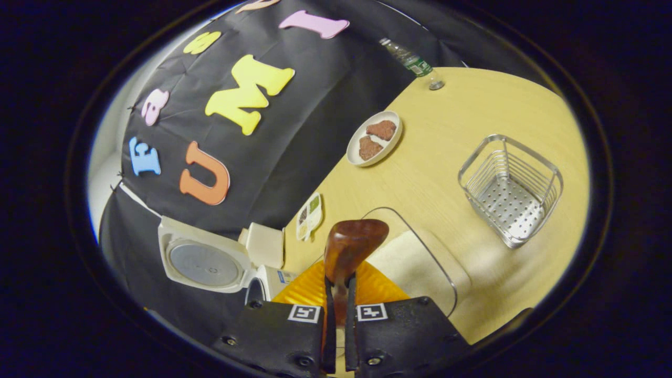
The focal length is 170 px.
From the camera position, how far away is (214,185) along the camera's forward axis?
26.70 inches

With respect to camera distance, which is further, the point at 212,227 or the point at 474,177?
the point at 212,227

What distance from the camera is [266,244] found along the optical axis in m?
0.606

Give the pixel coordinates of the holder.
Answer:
(509,189)

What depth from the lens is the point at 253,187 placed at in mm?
720

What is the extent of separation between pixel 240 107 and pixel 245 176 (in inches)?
13.87

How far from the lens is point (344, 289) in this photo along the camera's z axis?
0.322ft

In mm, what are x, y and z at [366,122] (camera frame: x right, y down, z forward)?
(98, -270, 517)

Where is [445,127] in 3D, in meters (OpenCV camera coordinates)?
(0.228, -0.156, 0.274)

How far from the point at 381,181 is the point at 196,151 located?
32.93 inches

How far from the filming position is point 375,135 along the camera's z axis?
47.0 cm

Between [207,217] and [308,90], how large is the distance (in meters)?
0.911

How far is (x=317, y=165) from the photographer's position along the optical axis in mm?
700

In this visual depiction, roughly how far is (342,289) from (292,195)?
27.64 inches

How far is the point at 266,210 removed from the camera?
791 mm

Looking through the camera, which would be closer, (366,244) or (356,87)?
(366,244)

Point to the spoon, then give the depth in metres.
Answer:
(349, 247), 0.080 metres

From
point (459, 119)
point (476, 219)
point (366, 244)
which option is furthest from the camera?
point (459, 119)

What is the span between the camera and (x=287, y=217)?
82.5 centimetres
